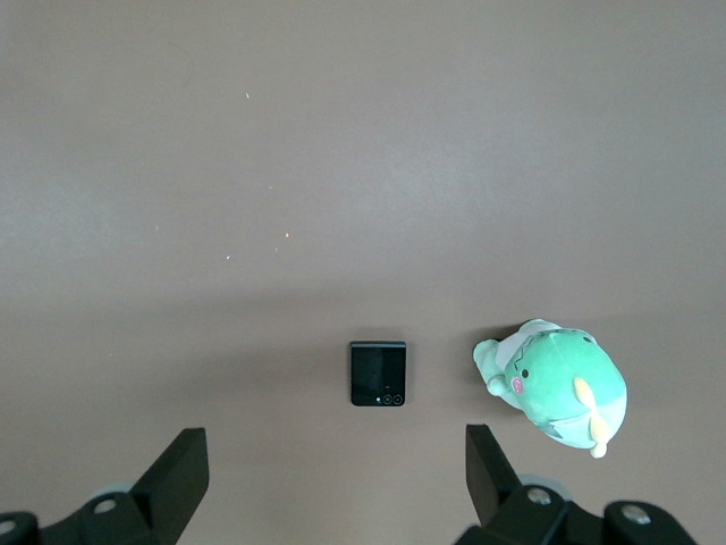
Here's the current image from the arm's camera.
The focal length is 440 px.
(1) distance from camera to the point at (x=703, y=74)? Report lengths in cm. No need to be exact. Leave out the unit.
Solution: 53
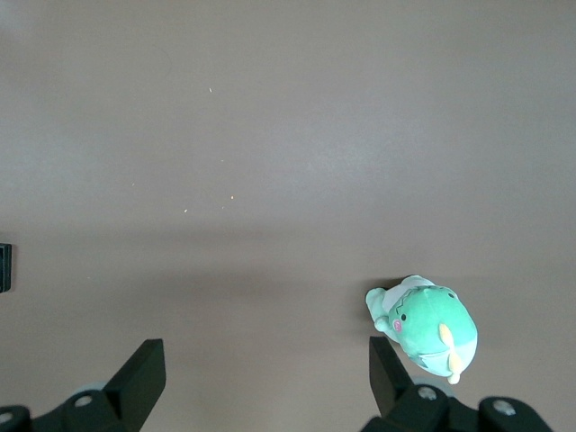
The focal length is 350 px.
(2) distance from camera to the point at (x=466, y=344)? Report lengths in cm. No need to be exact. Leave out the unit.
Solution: 42
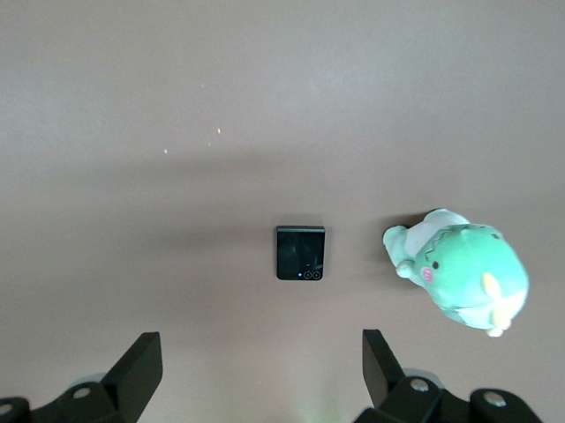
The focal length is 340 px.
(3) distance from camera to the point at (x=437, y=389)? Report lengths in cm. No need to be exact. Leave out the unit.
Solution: 10
